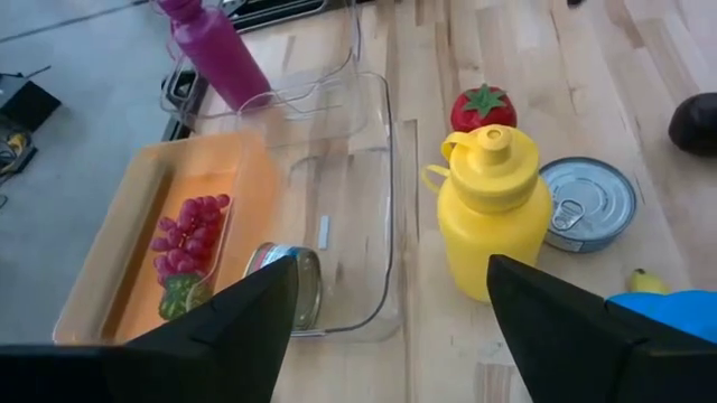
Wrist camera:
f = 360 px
Is the separation between the red tomato @ (482, 106) and the tool tip below 70 cm? Answer yes or no.
=> yes
